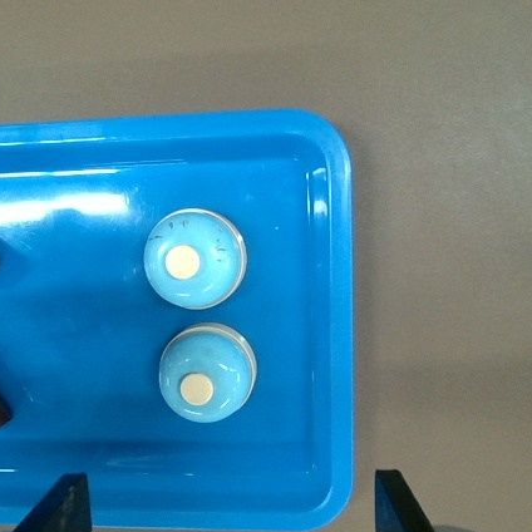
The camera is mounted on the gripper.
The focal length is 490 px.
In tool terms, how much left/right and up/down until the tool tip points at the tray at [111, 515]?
9.0 centimetres to the left, then 10.0 centimetres down
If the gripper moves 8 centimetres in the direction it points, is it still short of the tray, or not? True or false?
True
